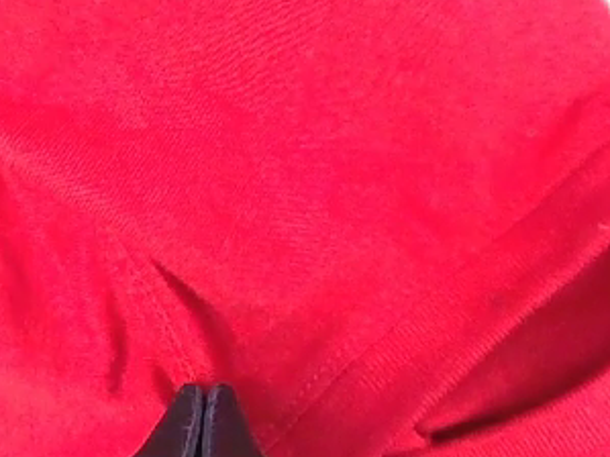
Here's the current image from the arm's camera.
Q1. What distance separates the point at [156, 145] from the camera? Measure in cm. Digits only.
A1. 14.4

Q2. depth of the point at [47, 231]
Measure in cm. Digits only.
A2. 15.5

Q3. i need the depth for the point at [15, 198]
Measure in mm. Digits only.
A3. 155

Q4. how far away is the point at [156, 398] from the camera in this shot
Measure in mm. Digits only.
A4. 156

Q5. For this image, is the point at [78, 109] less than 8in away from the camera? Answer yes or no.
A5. Yes.

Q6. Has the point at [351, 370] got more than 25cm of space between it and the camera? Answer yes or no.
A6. No.

